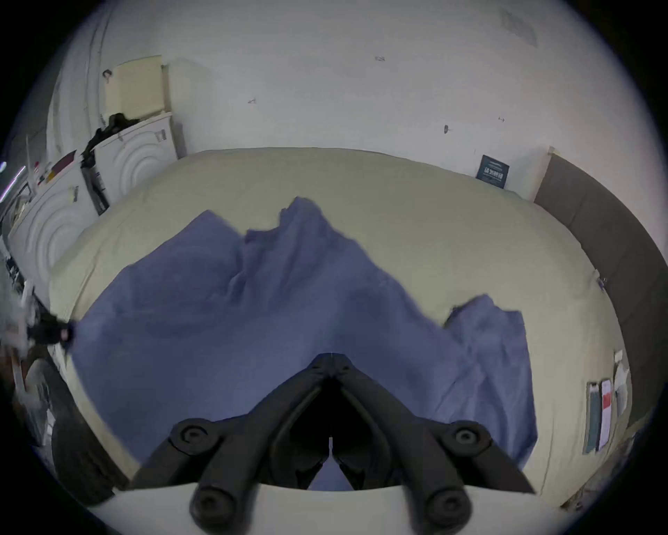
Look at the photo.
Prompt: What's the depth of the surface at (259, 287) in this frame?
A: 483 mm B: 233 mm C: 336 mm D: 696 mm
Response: B

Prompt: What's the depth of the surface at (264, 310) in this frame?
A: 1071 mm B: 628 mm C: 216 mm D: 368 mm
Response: C

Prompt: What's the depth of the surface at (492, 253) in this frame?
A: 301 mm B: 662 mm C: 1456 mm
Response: A

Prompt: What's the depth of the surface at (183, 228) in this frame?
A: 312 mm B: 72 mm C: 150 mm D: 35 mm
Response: A

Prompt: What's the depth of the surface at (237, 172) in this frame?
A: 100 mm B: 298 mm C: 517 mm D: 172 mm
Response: C

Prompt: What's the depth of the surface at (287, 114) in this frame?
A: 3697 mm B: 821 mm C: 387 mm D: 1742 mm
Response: B

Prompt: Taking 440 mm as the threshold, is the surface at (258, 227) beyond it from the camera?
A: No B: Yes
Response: A

